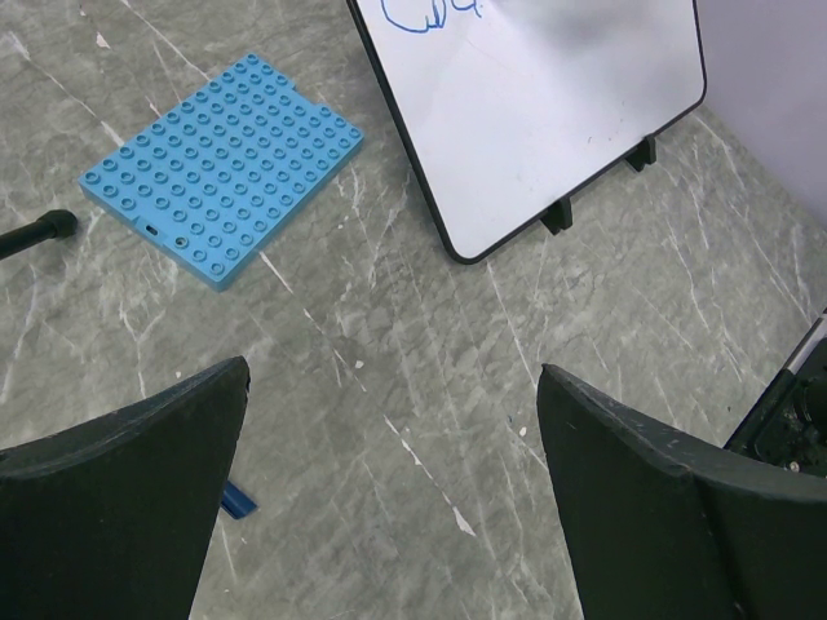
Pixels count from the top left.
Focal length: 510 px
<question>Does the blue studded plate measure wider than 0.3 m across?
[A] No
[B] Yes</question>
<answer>A</answer>
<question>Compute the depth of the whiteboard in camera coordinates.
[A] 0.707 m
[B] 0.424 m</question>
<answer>B</answer>
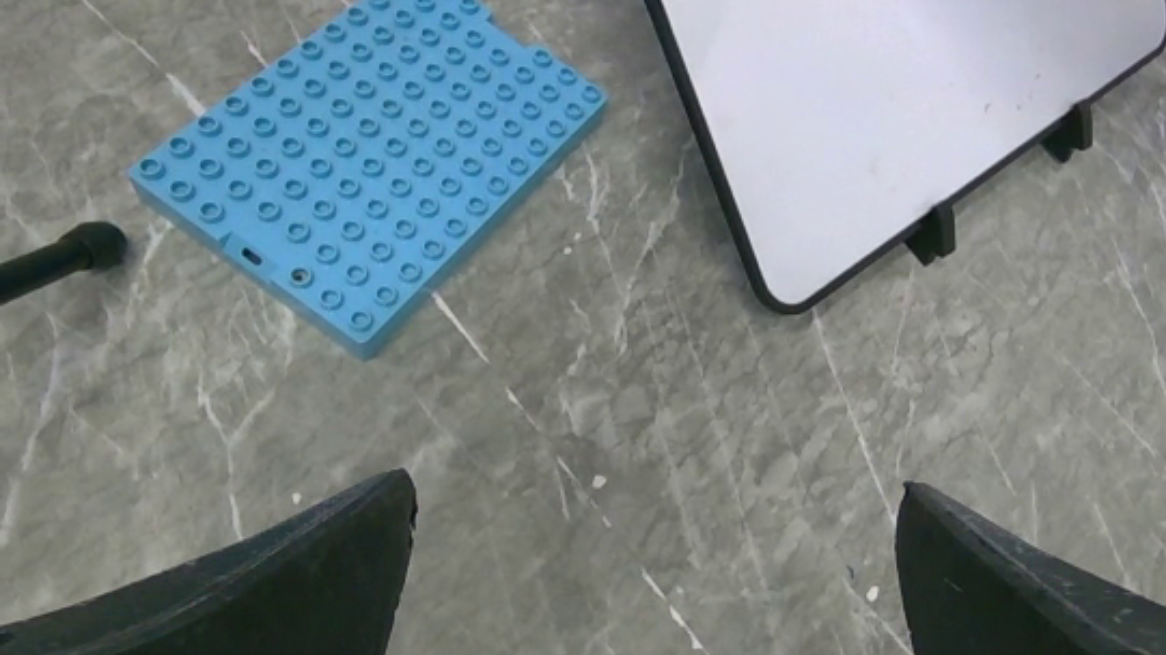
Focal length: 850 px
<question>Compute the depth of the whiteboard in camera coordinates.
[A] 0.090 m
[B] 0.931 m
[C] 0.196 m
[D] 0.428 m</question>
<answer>D</answer>
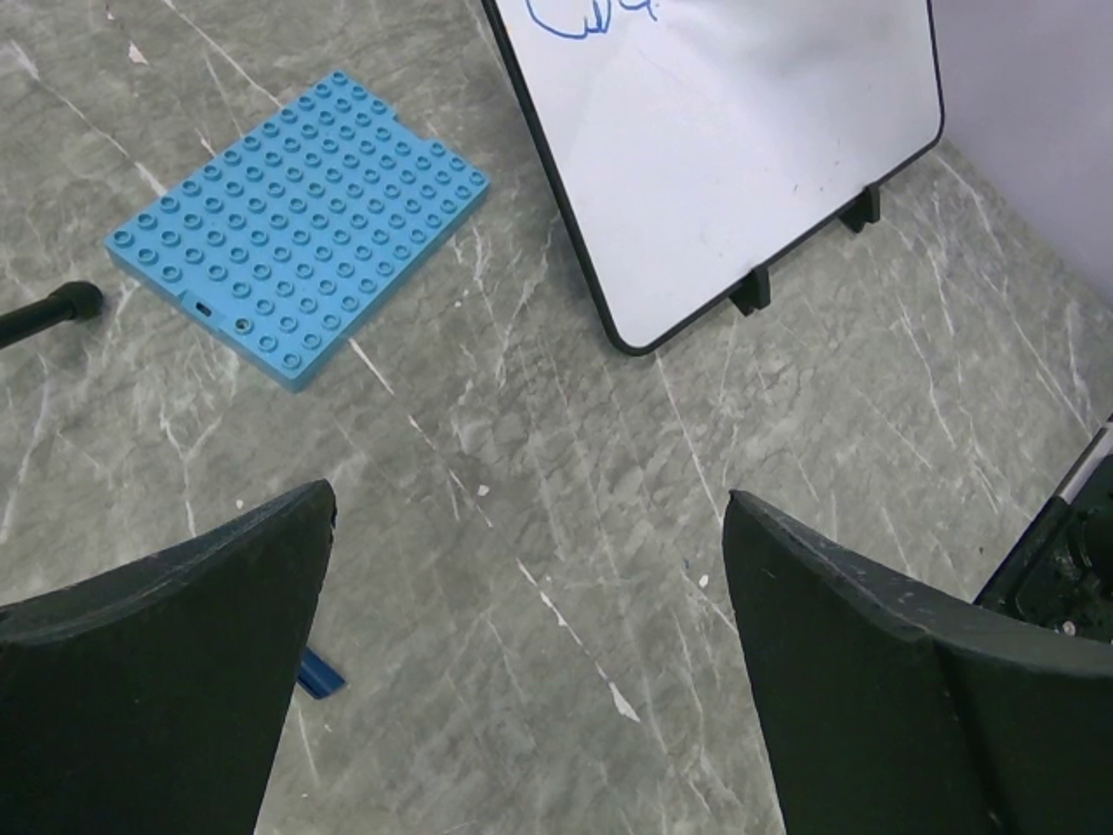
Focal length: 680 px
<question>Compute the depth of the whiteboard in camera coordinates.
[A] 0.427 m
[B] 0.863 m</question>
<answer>A</answer>
